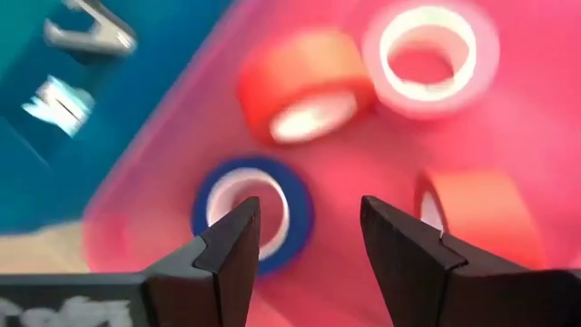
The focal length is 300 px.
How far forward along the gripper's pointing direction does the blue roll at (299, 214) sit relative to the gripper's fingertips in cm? 3.9 centimeters.
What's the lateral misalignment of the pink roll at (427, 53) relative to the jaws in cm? Right 6.5 centimeters.
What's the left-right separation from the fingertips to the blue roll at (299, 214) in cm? Left 0.6 centimeters.
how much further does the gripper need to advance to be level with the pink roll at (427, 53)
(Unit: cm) 7.7 centimeters.
